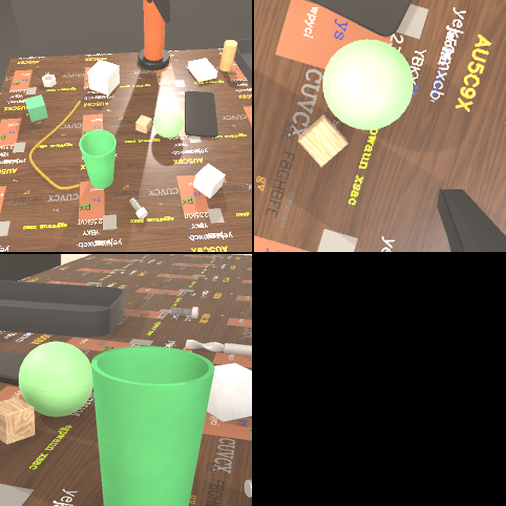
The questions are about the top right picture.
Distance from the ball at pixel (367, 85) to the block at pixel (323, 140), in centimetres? 6.6
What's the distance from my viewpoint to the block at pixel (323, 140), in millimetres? 422
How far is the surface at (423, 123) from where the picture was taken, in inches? 18.0
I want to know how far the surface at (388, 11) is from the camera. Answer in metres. 0.434
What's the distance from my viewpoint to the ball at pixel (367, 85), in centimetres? 38.1
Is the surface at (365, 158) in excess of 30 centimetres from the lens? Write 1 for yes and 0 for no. 1
